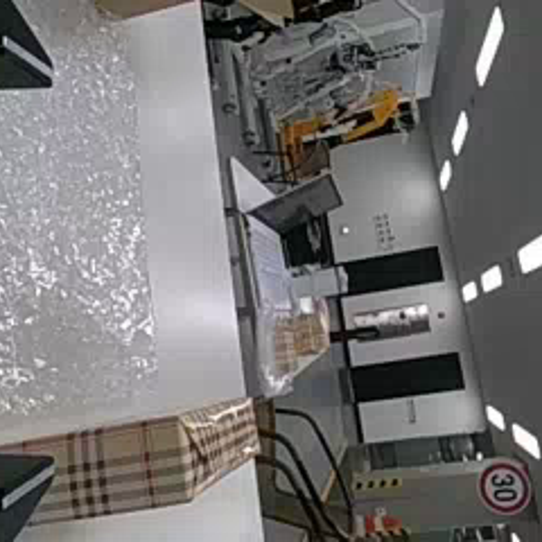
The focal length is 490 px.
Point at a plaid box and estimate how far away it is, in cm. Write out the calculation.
Location: (143, 466)
Opposite edges: (120, 425), (137, 509)
Span in pixels = sqrt((137 - 120)^2 + (509 - 425)^2) = 86 px
Physical span ≈ 3.1 cm
Depth = focal length * physical span / span in pixels = 490 * 3.1 / 86 = 17.7 cm
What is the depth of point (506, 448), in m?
8.548
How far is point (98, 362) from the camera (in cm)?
29.4
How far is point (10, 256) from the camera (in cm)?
23.8
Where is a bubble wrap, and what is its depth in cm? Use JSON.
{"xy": [19, 326], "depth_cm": 23.6}
